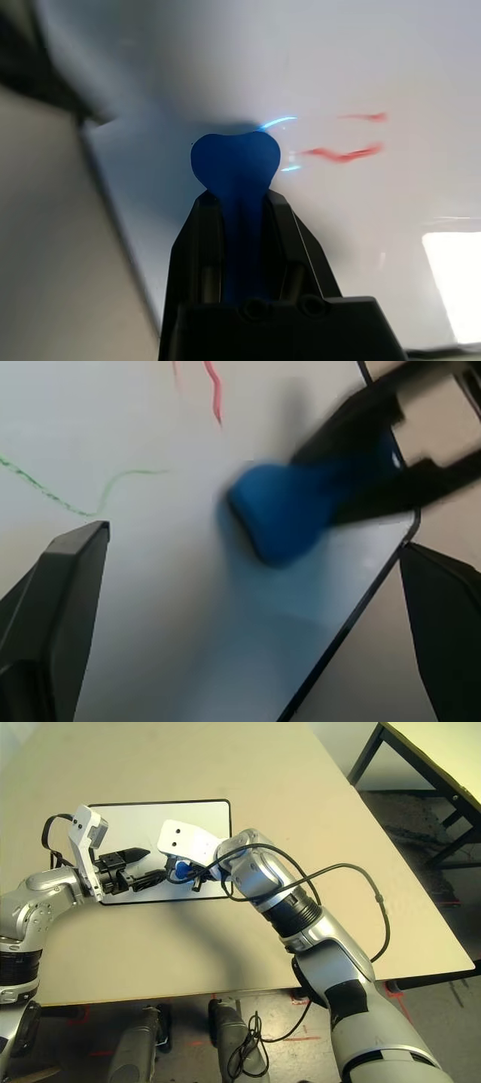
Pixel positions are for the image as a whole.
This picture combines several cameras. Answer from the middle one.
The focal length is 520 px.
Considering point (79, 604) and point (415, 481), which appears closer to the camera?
point (79, 604)

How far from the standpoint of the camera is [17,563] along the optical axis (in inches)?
5.72

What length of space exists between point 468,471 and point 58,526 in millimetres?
137

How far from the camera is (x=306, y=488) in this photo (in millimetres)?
211

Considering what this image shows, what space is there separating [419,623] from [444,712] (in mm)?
20

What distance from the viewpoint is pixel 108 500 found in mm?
171

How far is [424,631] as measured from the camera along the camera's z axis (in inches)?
4.50

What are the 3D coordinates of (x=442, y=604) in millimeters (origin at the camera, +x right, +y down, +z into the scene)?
(41, 13, 107)

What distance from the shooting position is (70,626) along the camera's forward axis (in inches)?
3.63

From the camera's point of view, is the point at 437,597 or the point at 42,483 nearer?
the point at 437,597

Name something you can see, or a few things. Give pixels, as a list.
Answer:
- glossy white rectangular whiteboard (147, 563)

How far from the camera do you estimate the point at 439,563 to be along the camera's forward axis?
10.9 cm

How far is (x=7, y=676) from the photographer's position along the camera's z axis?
7.5 centimetres

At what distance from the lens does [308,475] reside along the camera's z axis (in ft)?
0.70

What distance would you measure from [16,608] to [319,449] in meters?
0.15

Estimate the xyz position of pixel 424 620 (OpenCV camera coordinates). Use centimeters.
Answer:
(4.0, 1.7, 11.4)

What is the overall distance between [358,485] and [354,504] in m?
0.01
